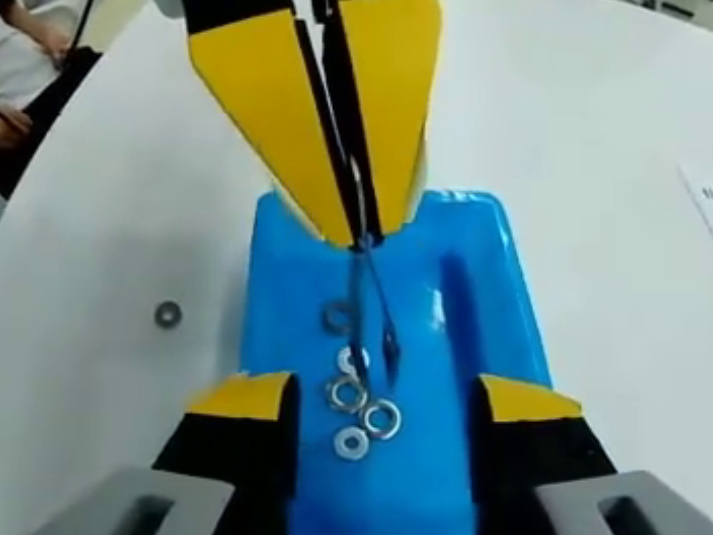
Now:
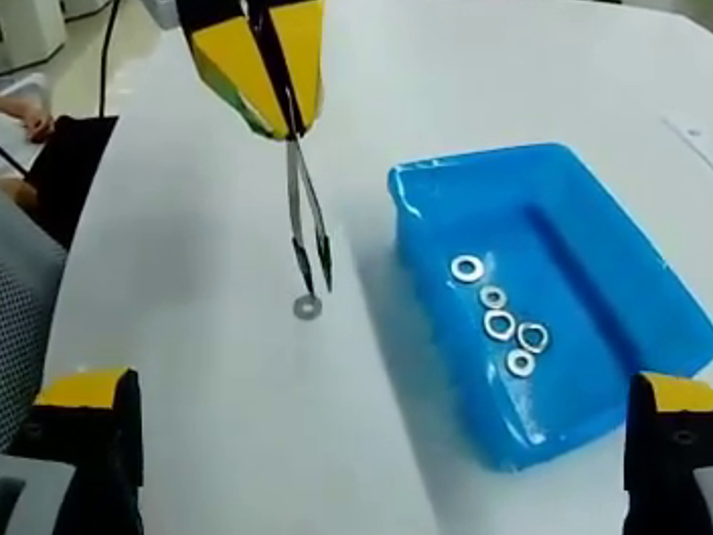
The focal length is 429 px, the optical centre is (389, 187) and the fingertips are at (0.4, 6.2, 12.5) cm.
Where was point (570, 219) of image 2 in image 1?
[483, 284]
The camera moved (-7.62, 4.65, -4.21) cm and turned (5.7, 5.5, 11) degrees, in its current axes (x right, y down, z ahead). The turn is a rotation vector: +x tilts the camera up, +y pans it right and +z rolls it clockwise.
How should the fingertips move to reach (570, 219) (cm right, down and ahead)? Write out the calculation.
Same point in image 1: (483, 284)
Lens distortion: too large to triangulate
Depth by eye ~ 25.9 cm
Right of the camera ~ 11.7 cm
Down from the camera ~ 2.1 cm
Offset = (right, down, depth) - fingertips = (11.7, 2.1, 25.9) - (0.4, 6.2, 12.5) = (11.3, -4.1, 13.4) cm
If I closed now, would that point be between the fingertips? no
